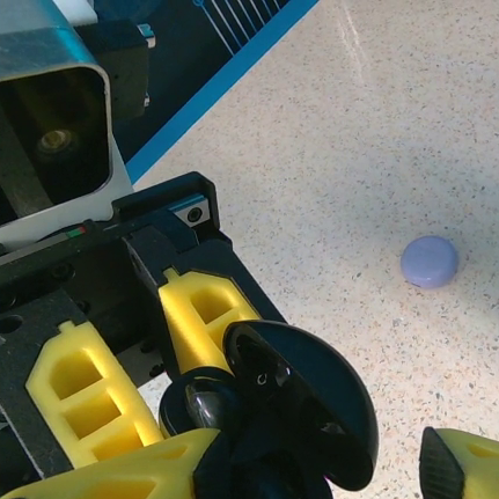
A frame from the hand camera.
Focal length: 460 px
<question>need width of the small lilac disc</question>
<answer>Roughly 4.8 cm.</answer>
